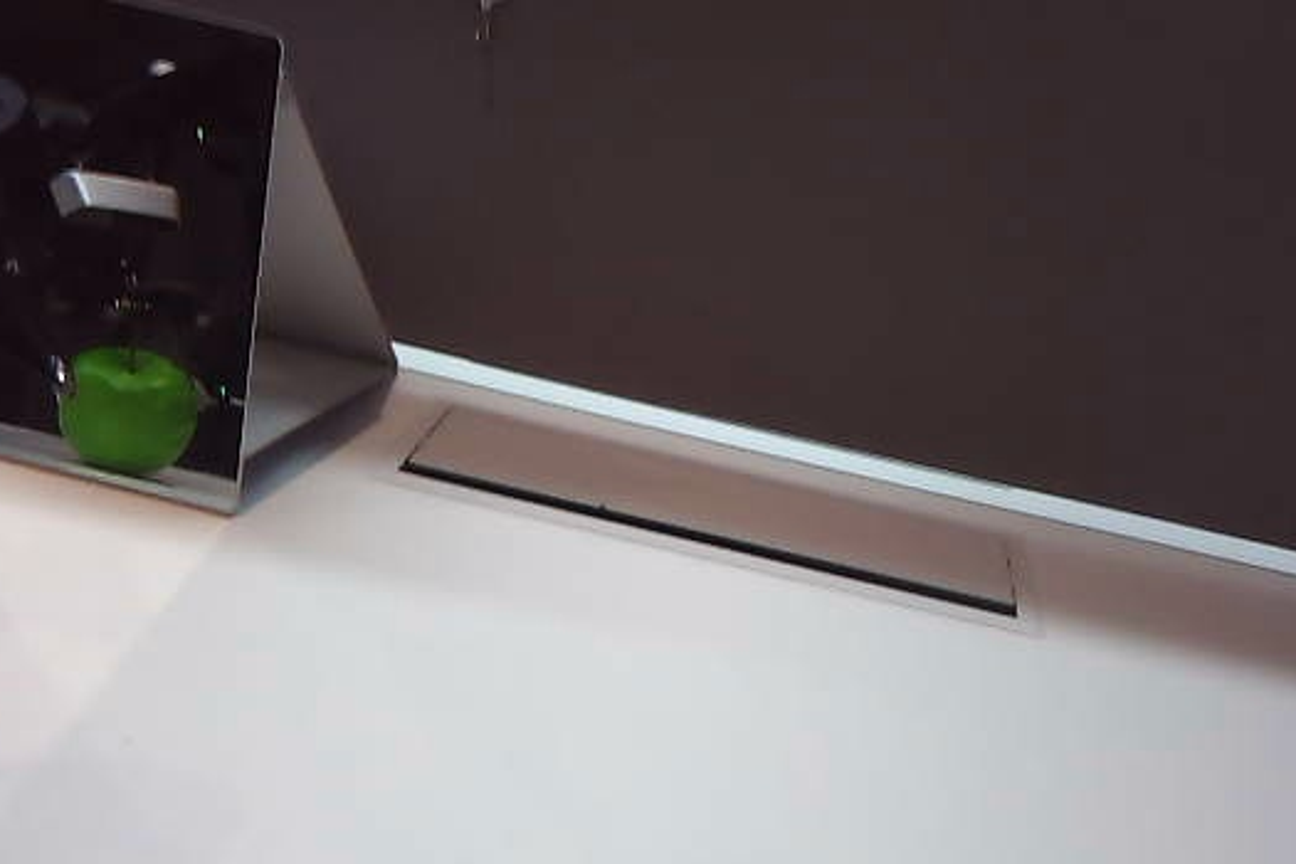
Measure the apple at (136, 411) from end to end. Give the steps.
True span: about 6.6 cm
Endpoints: (66, 394), (195, 426)
Span in pixels = sqrt((195 - 66)^2 + (426 - 394)^2) = 133 px
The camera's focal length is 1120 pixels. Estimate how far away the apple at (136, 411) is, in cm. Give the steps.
Depth = focal length * true span / span in pixels = 1120 * 6.6 / 133 = 55.6 cm
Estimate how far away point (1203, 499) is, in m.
0.74
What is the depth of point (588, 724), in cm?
50.5
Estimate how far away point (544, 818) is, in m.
0.45
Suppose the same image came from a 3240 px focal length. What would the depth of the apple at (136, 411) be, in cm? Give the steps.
Depth = focal length * true span / span in pixels = 3240 * 6.6 / 133 = 160.8 cm
